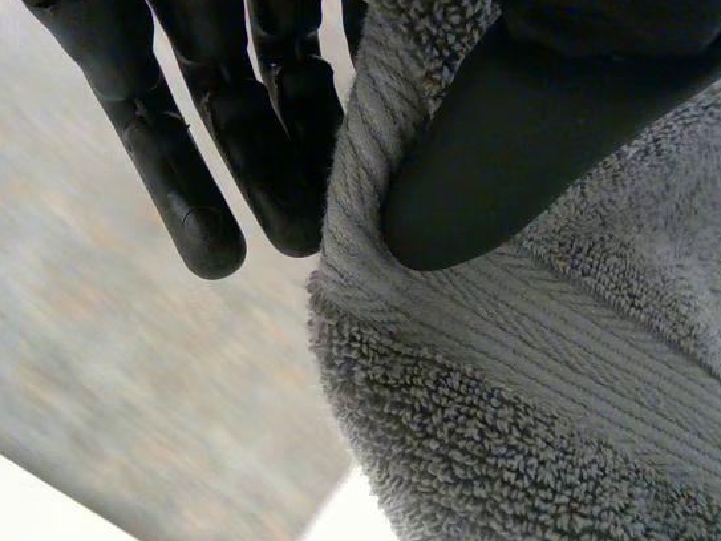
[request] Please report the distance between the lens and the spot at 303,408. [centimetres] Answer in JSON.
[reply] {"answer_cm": 68.6}
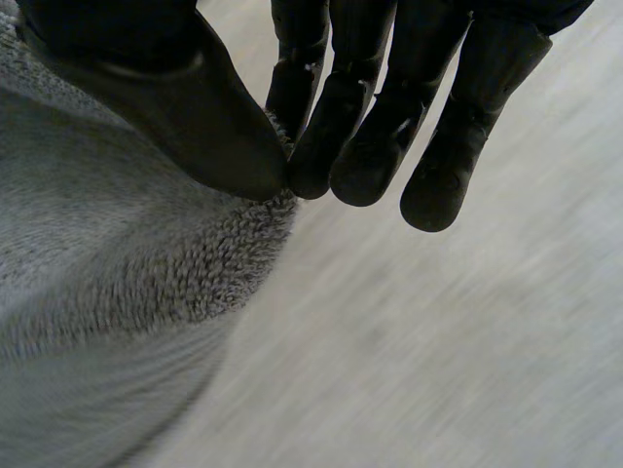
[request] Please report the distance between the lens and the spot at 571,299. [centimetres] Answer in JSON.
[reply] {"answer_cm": 50.8}
